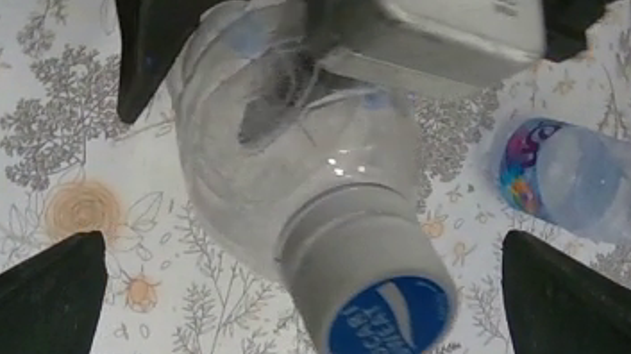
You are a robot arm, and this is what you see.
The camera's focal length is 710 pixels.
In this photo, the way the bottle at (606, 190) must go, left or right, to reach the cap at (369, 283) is left.
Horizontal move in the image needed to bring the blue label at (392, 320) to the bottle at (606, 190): right.
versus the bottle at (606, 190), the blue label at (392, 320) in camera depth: closer
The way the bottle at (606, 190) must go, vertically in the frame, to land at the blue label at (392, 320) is down.
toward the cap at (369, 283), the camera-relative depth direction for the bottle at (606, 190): closer
